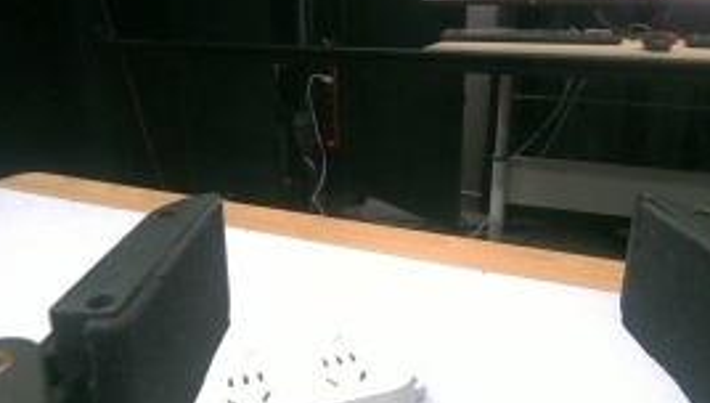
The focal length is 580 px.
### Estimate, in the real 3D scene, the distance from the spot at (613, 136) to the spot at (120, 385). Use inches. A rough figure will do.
85 in

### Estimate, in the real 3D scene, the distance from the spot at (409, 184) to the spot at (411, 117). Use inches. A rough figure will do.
11 in

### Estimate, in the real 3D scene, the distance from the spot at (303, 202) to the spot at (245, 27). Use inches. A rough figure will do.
29 in

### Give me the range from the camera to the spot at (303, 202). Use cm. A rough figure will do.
219 cm

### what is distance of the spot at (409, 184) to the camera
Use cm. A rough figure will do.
232 cm

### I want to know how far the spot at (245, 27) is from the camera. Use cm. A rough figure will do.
170 cm

